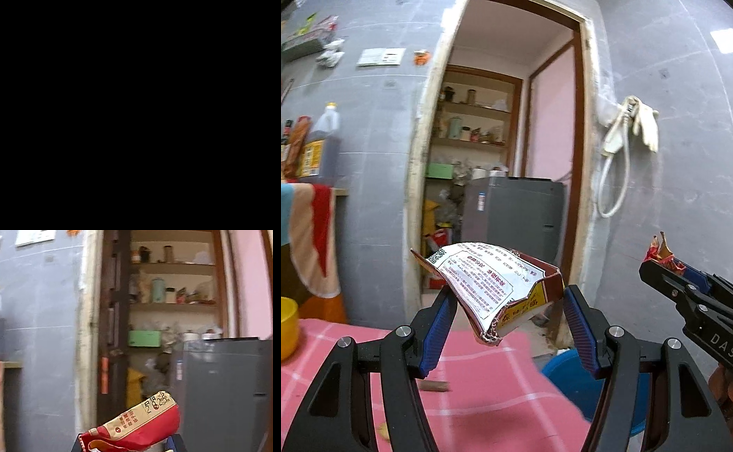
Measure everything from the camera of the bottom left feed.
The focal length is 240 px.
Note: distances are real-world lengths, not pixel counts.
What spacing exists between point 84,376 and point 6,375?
30.5 centimetres

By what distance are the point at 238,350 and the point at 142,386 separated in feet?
2.77

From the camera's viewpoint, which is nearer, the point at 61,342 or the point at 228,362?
the point at 61,342

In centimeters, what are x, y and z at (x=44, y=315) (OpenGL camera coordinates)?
(-31.5, 9.6, -77.7)

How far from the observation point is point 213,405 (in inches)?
41.21

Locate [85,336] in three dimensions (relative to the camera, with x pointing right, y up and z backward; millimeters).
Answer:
(-166, 16, -766)

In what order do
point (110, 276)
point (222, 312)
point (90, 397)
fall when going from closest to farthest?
point (90, 397) < point (110, 276) < point (222, 312)

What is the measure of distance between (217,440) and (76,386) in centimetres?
72.9

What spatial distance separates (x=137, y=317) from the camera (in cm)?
209.4

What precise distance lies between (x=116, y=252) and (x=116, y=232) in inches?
7.16

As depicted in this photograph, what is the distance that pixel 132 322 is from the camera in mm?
2089

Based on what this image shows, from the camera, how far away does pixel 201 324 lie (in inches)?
81.11

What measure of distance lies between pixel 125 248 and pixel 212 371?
43.61 inches

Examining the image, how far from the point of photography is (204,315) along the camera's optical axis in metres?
2.07

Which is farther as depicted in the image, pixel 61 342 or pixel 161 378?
pixel 161 378

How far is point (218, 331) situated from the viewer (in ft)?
6.31

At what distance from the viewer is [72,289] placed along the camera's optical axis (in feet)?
2.56

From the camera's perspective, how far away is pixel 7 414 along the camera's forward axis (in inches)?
29.46

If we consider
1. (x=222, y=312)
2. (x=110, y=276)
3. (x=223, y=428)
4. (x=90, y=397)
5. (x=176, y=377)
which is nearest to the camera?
(x=90, y=397)

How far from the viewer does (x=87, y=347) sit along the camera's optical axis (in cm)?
76.2

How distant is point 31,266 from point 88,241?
23.1cm

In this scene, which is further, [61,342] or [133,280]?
[133,280]

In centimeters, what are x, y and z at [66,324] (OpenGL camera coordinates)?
(-23.2, 6.0, -76.8)
